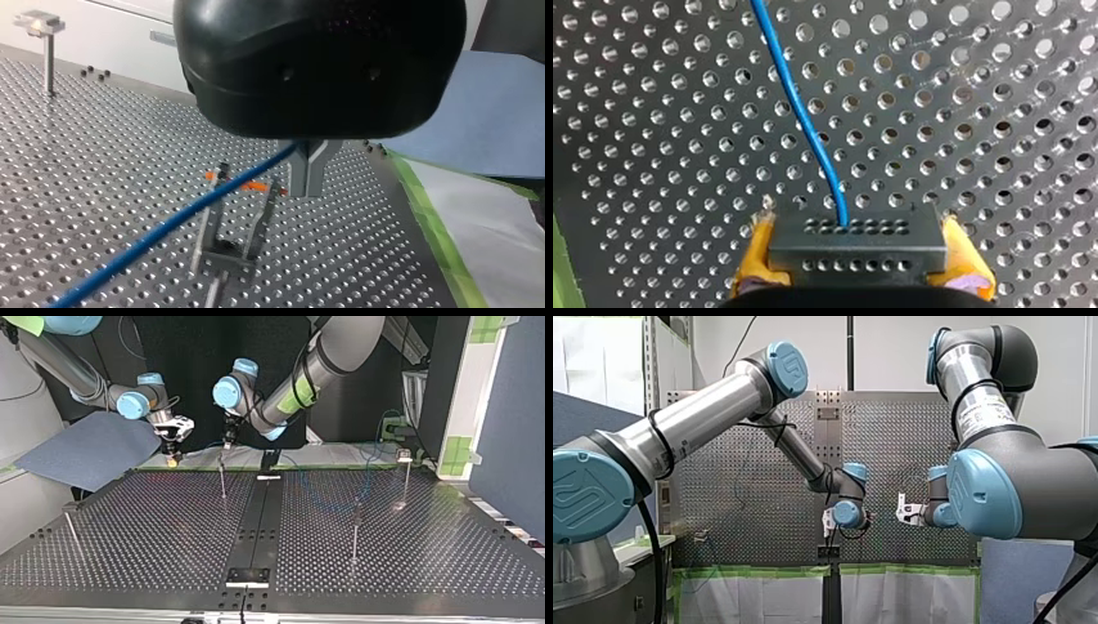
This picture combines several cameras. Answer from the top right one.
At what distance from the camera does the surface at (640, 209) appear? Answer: 13.1 in
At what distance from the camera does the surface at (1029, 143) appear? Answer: 10.1 in
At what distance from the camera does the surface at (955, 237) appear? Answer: 4.9 in
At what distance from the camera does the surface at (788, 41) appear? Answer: 10.5 in
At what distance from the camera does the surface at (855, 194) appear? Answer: 11.5 in
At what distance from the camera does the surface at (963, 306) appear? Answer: 3.1 in
